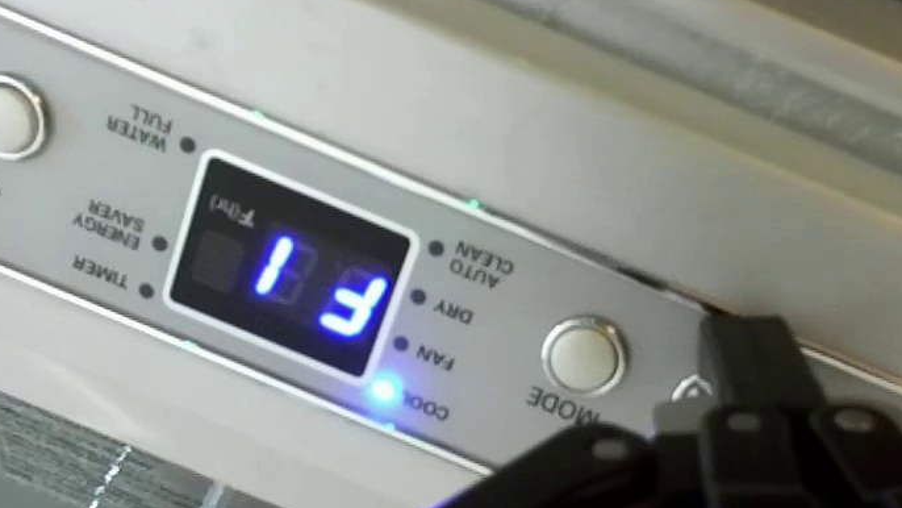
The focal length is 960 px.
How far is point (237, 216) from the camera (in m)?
0.178
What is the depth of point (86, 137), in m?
0.177
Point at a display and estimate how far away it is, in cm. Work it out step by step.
Pixel: (287, 265)
Endpoints: (184, 226), (390, 306)
Apparent size = sqrt((390 - 184)^2 + (306 - 226)^2) = 221 px
Physical size: about 4.1 cm
Depth = focal length * physical size / apparent size = 960 * 4.1 / 221 = 17.8 cm
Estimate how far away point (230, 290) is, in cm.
18.2
